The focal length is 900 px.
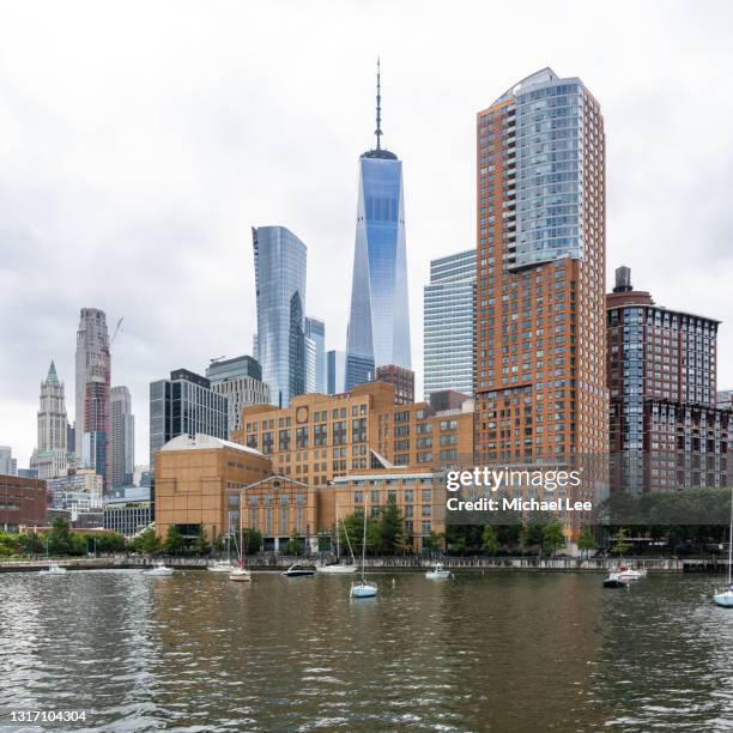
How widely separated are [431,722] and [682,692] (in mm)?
18176

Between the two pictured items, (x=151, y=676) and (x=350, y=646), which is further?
(x=350, y=646)

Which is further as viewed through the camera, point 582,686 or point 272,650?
point 272,650

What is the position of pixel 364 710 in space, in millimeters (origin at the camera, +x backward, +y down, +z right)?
(-51594, 19780, -103)

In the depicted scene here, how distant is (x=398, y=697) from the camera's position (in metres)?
54.7

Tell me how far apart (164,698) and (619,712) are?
27.1 metres

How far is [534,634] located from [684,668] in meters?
17.3

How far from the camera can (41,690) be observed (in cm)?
5797

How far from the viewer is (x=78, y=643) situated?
78312 millimetres

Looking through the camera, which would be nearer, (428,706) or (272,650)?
(428,706)

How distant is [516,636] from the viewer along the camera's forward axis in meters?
78.5

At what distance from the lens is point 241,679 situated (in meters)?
60.1

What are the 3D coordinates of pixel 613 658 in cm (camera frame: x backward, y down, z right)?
(-6844, 2222, 1885)

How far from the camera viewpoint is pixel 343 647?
242ft

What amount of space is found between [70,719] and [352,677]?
19.1 m

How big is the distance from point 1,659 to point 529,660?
4096 centimetres

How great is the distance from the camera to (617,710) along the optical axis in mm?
51625

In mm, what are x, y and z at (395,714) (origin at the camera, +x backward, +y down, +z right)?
(-50656, 19623, 1655)

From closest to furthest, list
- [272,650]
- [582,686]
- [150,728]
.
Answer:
[150,728]
[582,686]
[272,650]

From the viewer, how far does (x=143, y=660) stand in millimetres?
68375

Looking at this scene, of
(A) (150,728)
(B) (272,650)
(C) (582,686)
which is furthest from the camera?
(B) (272,650)

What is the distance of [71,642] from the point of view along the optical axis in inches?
3113

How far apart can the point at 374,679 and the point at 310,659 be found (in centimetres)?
893
